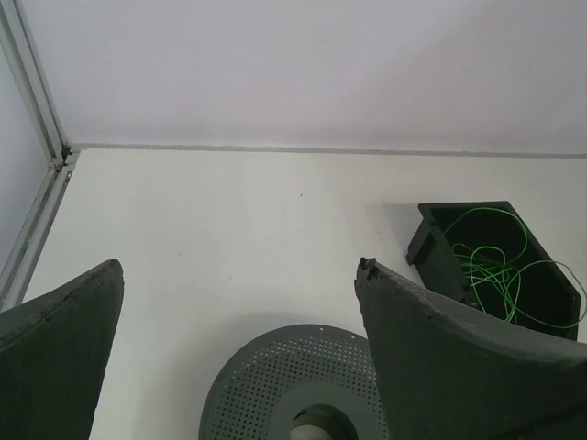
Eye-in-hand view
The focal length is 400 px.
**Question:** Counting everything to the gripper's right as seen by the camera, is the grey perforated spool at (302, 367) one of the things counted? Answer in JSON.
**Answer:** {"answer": "yes"}

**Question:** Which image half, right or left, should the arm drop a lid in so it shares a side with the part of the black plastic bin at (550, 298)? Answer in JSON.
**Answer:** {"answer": "right"}

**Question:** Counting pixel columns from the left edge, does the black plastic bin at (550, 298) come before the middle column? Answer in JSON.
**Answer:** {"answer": "no"}

